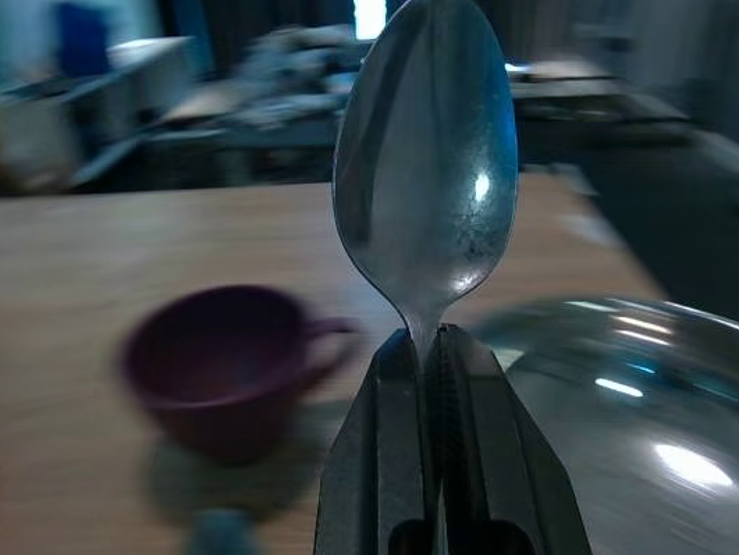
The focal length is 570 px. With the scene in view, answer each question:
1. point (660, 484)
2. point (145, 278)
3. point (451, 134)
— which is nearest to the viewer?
point (451, 134)

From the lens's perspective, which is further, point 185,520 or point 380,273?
point 185,520

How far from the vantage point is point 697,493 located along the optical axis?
212 mm

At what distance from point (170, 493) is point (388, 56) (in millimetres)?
237

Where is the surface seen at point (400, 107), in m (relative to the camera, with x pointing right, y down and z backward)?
(0.006, -0.036, -0.120)

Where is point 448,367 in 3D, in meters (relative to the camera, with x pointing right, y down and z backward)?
(0.012, 0.014, -0.090)

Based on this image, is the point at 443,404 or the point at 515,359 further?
the point at 515,359

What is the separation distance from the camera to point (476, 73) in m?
0.12

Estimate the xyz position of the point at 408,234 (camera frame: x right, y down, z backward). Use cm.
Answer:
(0.8, -0.9, -11.8)

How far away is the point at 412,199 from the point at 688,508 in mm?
172

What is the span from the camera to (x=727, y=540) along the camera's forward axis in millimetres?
201

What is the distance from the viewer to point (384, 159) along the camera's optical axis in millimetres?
119

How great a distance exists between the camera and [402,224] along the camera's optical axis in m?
0.12

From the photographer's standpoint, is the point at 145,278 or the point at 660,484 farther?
the point at 145,278

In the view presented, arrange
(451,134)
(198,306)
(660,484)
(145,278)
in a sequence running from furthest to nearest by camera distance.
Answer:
(145,278) > (198,306) > (660,484) > (451,134)

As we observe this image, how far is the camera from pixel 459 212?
118 mm

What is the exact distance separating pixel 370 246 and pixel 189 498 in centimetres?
20.7

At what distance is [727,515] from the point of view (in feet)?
0.68

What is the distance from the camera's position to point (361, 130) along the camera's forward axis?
4.81 inches

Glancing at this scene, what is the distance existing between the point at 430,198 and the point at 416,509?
6.8cm

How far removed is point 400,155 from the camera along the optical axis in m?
0.12

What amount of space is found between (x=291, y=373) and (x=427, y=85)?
0.17m

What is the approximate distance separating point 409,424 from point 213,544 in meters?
0.21
